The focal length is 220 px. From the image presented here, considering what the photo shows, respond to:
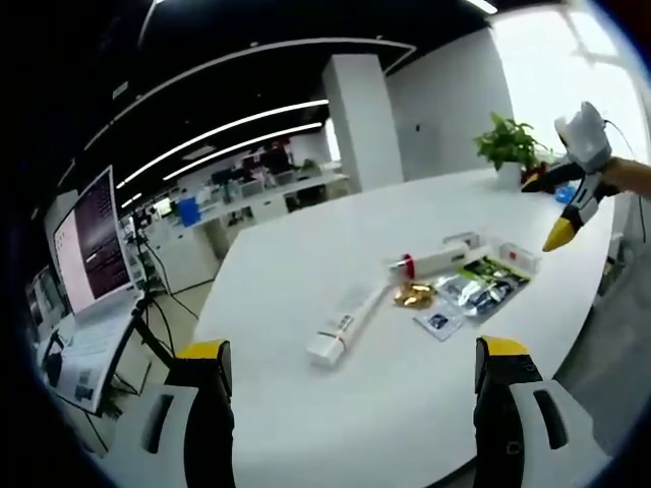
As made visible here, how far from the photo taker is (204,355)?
7.6 centimetres

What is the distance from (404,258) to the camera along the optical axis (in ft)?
1.241

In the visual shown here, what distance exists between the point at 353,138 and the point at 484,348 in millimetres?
2878

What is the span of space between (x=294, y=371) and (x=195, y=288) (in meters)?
2.696

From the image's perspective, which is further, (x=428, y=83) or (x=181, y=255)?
(x=428, y=83)

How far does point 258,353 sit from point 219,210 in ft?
9.087

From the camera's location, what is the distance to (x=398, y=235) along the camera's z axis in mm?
565

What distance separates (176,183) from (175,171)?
0.345 meters

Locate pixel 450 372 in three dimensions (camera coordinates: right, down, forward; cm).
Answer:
(11.7, 13.8, 19.7)

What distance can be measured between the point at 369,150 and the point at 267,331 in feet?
9.196

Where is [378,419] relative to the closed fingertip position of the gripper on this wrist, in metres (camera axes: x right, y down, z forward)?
(0.034, 0.121, 0.044)

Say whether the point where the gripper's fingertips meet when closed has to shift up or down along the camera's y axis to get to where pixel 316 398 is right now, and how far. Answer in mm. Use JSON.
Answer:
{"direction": "down", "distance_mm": 120}

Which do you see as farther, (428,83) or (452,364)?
(428,83)

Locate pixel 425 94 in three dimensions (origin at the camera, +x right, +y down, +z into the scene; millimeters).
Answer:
(1134, -2281, 2368)

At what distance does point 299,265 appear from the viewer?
525 millimetres

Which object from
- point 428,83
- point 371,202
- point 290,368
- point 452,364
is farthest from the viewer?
point 428,83

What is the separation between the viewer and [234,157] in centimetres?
464.2

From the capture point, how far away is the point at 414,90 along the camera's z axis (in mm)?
2518

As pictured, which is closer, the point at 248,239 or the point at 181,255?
the point at 248,239

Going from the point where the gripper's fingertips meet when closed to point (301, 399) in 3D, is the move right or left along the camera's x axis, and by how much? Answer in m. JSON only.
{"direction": "left", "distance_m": 0.052}

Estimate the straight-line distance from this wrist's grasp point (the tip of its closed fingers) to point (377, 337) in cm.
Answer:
17.3

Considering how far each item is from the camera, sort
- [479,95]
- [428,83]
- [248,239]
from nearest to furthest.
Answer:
[248,239], [479,95], [428,83]

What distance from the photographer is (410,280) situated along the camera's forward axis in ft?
1.228

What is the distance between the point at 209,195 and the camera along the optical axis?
4.613 m

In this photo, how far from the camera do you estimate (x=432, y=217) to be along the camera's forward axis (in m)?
0.638

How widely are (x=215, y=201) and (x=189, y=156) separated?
1539 millimetres

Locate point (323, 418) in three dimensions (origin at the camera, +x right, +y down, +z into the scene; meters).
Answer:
(-0.025, 0.180, 0.180)
